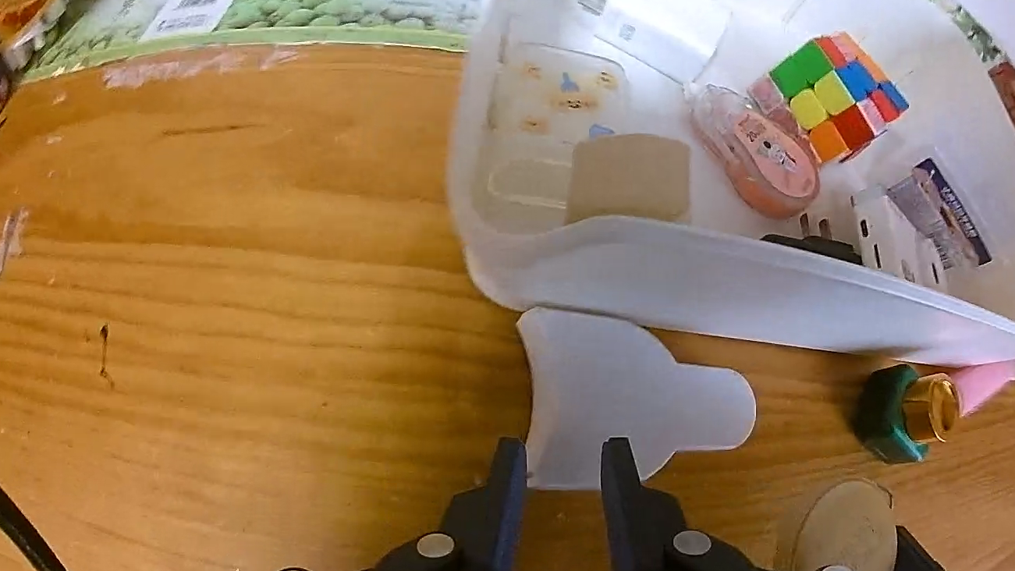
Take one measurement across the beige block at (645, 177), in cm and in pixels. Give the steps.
True size ≈ 3.3 cm
Endpoints: (570, 179), (689, 177)
Apparent size = √((689 − 570)² + (179 − 177)²) = 119 px
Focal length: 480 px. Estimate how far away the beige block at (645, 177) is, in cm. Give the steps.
Distance from the camera = focal length × true size ÷ apparent size = 480 × 3.3 ÷ 119 = 13.3 cm
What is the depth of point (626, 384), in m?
0.148
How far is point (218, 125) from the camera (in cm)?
15.5
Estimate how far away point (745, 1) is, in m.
0.241
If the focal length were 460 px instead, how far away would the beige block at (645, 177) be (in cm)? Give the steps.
Distance from the camera = focal length × true size ÷ apparent size = 460 × 3.3 ÷ 119 = 12.8 cm
